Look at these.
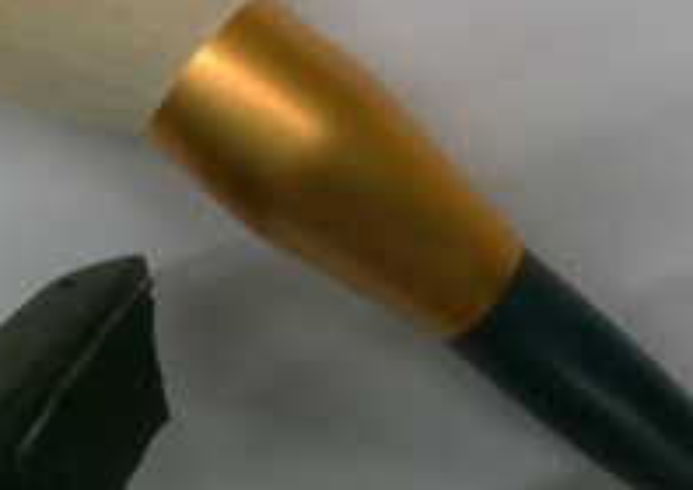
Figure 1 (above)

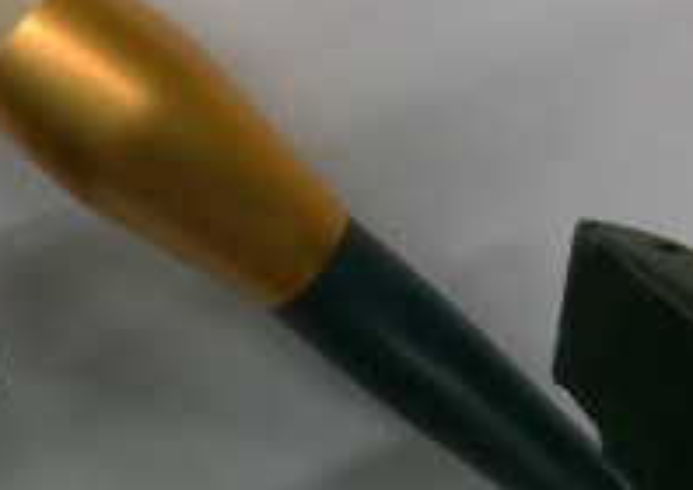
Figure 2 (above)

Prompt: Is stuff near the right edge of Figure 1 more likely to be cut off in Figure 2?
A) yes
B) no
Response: B

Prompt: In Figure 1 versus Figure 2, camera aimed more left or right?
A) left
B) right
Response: A

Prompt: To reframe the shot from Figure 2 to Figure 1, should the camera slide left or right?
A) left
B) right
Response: A

